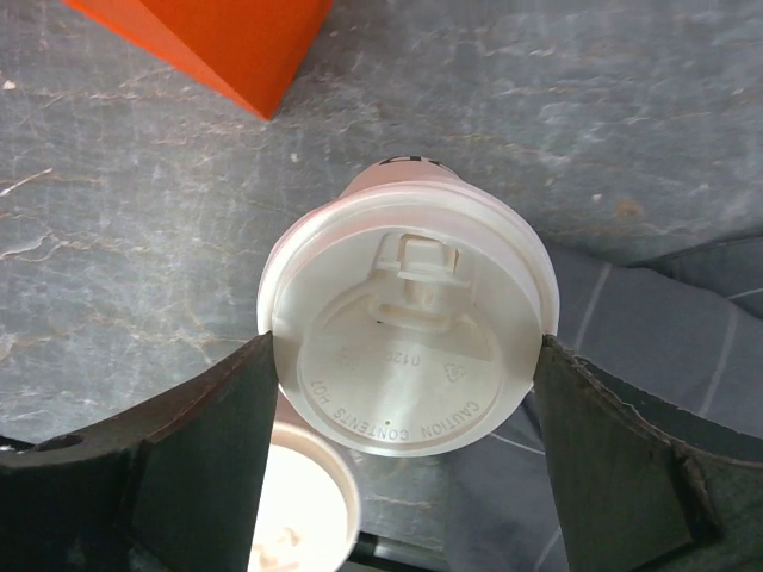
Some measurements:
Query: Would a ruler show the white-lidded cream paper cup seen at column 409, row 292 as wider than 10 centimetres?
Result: nope
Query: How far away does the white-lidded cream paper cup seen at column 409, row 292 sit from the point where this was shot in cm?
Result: approximately 13.7 centimetres
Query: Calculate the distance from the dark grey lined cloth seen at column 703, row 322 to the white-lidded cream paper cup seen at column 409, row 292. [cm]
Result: approximately 23.9 centimetres
